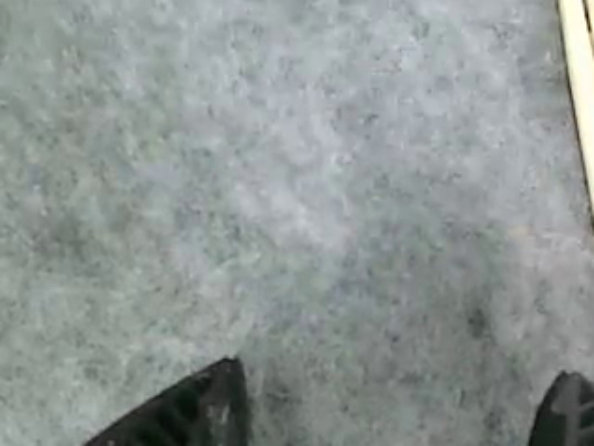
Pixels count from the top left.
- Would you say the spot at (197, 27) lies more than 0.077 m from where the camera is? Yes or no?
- Yes.
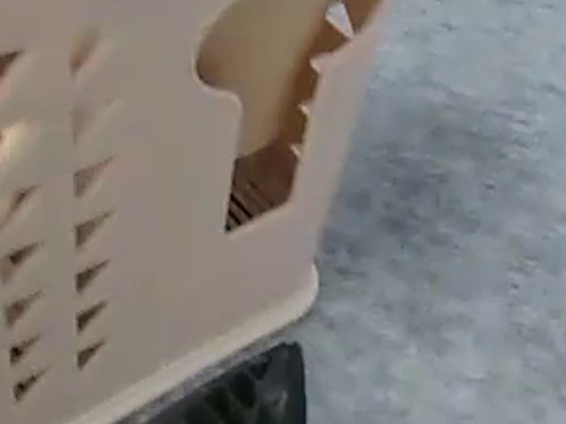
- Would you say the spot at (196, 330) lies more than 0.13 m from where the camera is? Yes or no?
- Yes.
